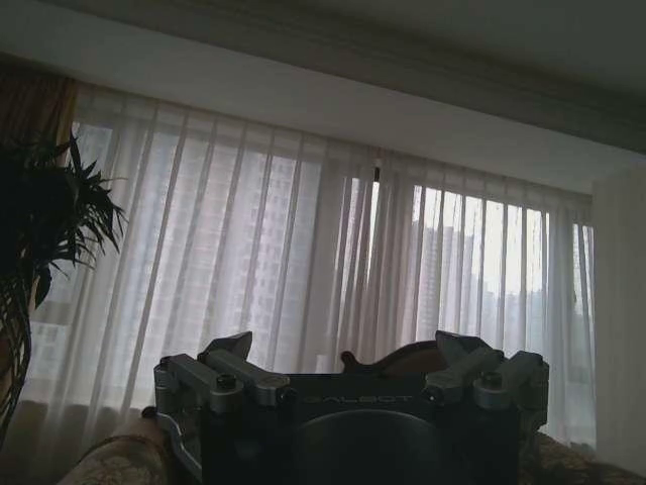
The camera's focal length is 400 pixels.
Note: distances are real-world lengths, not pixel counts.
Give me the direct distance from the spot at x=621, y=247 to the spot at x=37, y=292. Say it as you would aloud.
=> Ten feet
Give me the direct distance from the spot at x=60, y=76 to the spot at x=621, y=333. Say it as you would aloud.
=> Twelve feet
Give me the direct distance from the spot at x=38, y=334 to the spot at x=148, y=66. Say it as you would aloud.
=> Five feet
